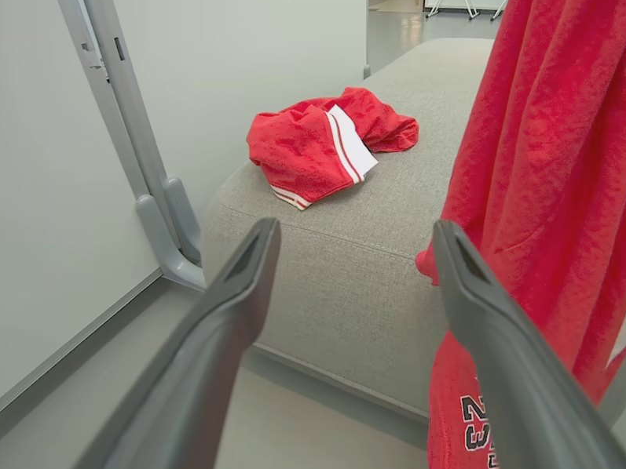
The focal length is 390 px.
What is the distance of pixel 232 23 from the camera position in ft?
2.816

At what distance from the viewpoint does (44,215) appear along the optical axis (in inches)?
24.39

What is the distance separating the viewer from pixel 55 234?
641 millimetres

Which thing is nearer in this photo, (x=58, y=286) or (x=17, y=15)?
(x=17, y=15)

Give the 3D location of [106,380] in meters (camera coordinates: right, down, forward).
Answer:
(-0.370, 0.265, 0.707)

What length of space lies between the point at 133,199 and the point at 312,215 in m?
0.438

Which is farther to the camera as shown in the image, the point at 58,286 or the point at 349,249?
the point at 58,286

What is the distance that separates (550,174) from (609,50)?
66mm

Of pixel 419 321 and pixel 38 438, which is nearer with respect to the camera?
pixel 419 321

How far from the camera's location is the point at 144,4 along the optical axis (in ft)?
2.219

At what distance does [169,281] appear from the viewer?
2.957ft

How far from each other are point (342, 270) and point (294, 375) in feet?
1.066

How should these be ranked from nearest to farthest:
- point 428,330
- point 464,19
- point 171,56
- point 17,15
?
point 428,330 → point 17,15 → point 171,56 → point 464,19

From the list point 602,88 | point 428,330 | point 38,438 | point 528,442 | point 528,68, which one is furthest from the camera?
point 38,438

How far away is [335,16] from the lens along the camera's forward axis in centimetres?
120.4

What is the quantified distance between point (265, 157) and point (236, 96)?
1.694 ft

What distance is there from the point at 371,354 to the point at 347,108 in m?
0.337

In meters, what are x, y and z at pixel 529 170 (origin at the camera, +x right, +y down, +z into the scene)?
(0.119, -0.035, 0.197)

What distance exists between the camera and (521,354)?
6.9cm

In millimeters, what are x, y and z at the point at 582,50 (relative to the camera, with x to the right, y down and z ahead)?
(139, -95, 181)

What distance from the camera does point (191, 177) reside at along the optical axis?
34.05 inches

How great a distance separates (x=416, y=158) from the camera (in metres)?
0.519

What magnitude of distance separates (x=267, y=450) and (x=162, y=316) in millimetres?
375
